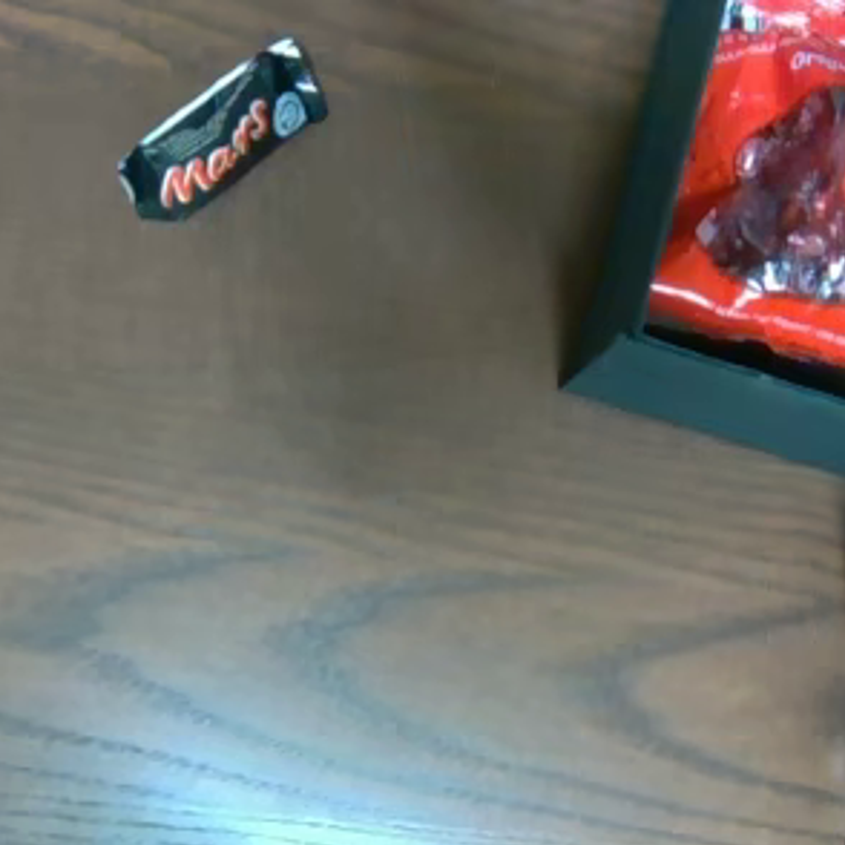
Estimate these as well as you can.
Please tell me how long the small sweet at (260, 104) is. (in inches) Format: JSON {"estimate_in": 3.2}
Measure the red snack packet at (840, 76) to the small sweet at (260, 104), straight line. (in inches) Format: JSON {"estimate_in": 8.1}
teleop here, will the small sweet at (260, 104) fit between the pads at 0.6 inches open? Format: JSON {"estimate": false}
